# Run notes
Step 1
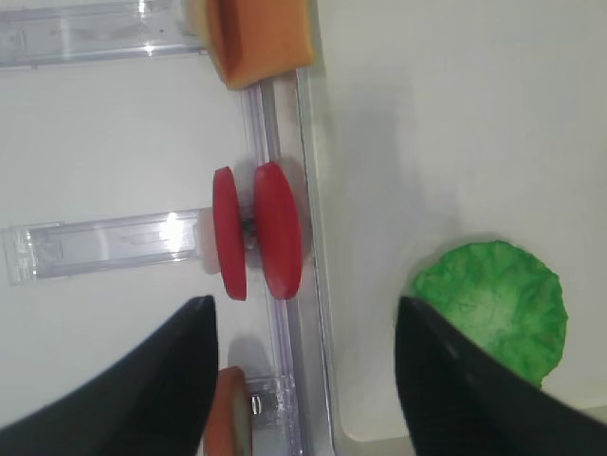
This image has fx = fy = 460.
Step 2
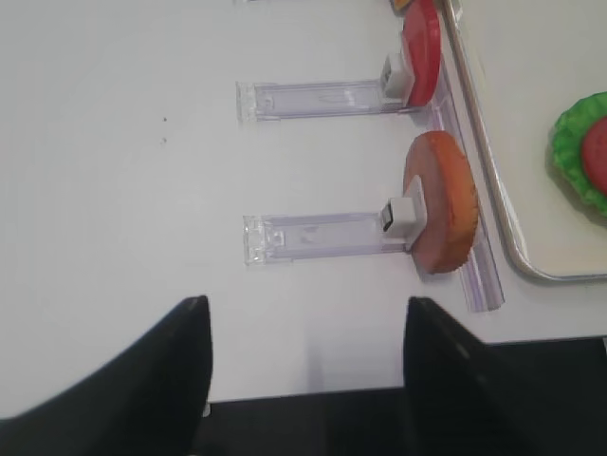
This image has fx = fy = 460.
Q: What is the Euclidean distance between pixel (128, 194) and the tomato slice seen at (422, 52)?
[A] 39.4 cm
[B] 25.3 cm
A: B
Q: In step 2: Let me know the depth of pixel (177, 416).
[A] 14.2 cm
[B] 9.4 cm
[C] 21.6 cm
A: B
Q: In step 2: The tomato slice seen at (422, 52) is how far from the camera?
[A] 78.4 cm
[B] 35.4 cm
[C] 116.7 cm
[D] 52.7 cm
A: B
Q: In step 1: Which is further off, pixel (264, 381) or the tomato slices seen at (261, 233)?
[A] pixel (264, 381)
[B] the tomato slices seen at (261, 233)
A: A
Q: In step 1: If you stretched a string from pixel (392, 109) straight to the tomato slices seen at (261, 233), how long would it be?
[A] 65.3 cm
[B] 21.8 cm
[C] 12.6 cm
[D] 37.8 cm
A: C
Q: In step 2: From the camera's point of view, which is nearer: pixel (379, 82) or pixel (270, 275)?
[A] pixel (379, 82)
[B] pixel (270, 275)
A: B
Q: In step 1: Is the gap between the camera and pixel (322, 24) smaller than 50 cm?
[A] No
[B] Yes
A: B
